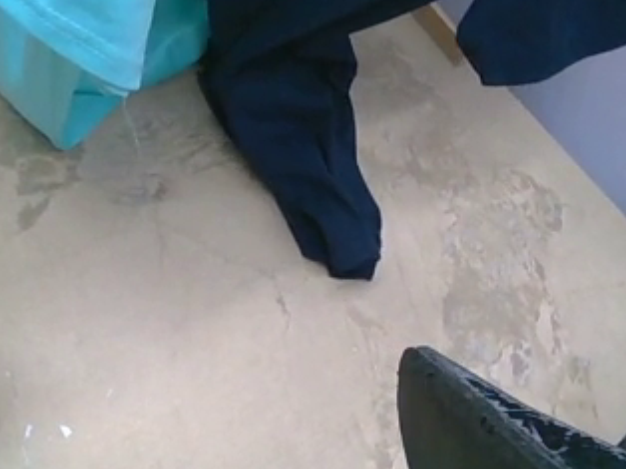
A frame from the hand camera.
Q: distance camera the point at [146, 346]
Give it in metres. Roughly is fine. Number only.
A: 0.50
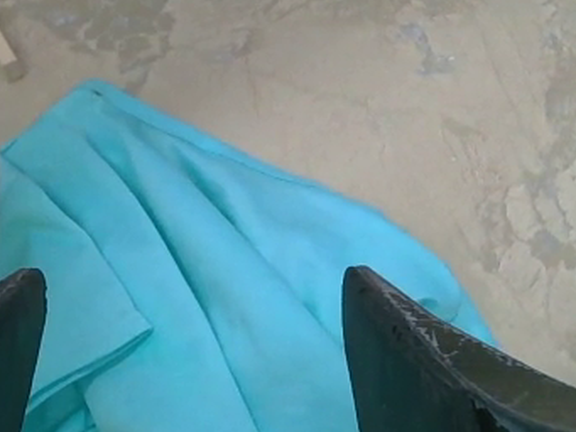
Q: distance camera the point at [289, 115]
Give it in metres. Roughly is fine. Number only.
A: 0.51
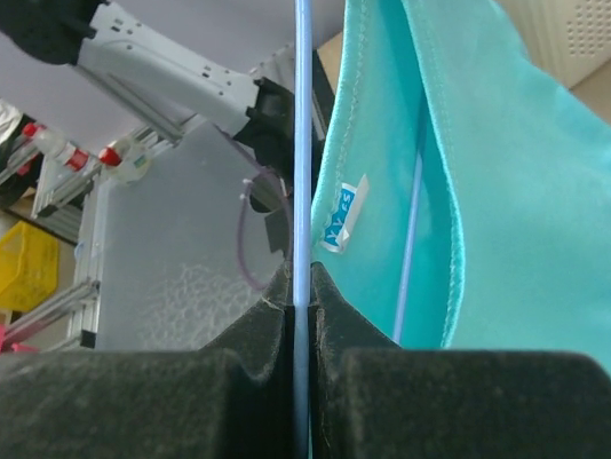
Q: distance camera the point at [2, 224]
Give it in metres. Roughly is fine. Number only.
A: 3.14
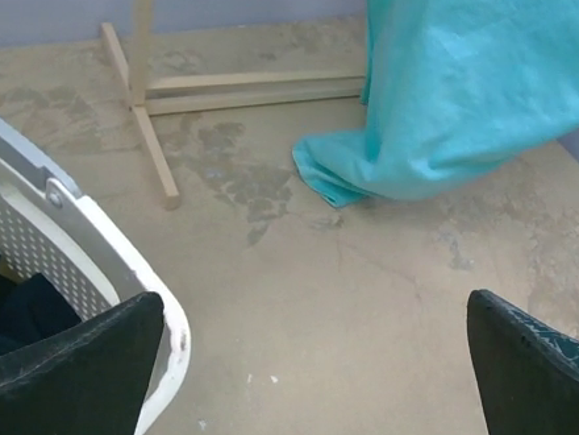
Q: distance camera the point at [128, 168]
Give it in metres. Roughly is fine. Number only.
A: 0.55
